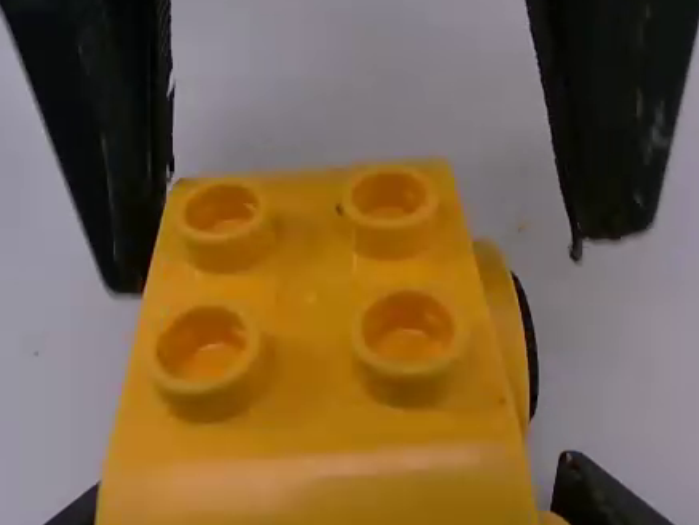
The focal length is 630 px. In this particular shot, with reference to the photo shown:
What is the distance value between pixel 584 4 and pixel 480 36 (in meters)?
0.121

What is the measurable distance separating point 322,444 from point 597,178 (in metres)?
0.053

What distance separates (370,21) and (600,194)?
0.156 meters

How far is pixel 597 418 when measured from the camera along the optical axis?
0.111m

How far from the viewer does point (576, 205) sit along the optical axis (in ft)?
0.305

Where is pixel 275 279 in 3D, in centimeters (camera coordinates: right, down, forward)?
(-0.9, 0.2, 7.7)

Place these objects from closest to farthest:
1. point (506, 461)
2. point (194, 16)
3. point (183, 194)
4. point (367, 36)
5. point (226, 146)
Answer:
1. point (506, 461)
2. point (183, 194)
3. point (226, 146)
4. point (367, 36)
5. point (194, 16)

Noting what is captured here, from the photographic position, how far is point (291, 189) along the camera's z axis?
87 mm

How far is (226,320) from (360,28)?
172 millimetres

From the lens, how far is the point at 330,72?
0.198m

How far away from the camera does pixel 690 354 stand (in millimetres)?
118

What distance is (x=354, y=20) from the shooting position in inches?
8.69

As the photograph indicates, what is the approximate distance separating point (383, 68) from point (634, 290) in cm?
10.7

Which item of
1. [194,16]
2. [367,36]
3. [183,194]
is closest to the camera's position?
[183,194]

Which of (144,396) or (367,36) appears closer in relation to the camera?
(144,396)

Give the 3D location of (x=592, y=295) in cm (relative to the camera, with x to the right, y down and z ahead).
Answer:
(5.0, 0.7, 12.9)

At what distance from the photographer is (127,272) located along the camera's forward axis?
7.9cm

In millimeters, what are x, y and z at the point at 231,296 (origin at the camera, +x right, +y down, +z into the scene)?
(-14, 4, 75)

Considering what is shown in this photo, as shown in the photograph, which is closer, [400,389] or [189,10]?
[400,389]

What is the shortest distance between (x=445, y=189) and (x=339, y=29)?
151 millimetres

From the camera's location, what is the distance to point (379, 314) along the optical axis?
0.068 meters

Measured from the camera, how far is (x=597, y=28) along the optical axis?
3.46 inches

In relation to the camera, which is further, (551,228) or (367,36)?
(367,36)
